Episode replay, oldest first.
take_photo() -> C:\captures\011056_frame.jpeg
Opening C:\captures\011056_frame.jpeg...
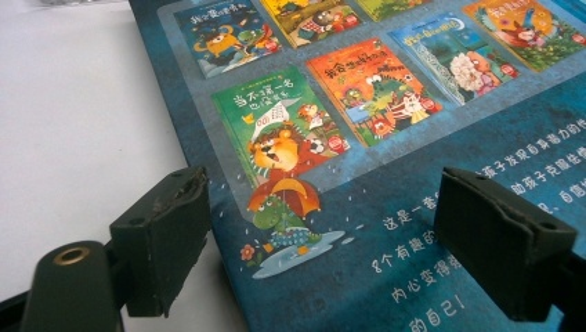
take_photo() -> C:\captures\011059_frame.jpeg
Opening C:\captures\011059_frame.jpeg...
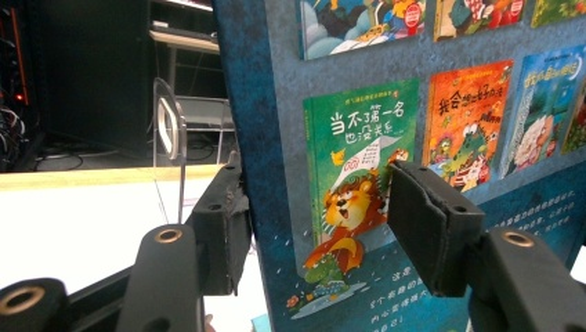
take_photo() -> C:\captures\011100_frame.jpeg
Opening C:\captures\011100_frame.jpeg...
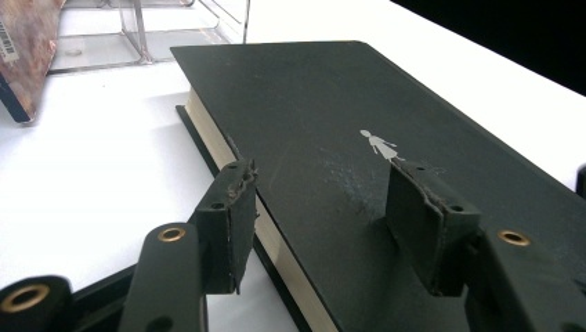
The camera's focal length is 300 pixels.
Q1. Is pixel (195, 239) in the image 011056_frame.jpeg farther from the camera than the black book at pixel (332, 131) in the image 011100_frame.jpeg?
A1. No.

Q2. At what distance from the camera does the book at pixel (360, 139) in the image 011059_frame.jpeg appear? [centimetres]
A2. 9.2cm.

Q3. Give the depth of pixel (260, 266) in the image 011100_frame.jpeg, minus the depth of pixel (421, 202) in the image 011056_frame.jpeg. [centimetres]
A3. 3.8cm.

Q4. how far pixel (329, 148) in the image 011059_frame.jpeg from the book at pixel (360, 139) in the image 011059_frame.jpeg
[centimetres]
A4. 1.1cm.

